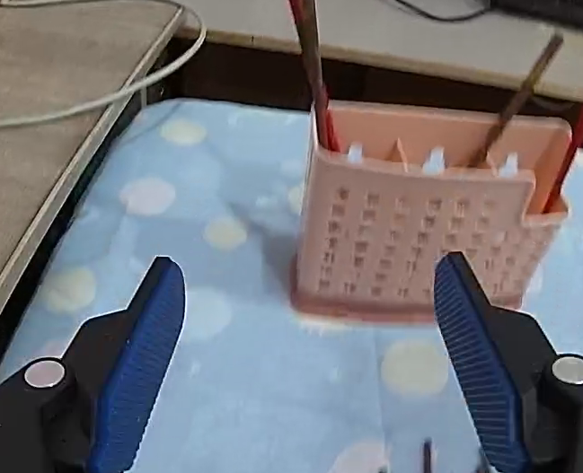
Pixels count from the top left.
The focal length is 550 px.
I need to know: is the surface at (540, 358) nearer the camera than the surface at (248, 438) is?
Yes.
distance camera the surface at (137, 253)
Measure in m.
About 0.430 meters.
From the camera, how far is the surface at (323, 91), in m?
About 0.329 meters.
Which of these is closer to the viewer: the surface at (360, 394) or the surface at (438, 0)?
The surface at (360, 394).
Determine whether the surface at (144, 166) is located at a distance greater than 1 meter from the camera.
No.
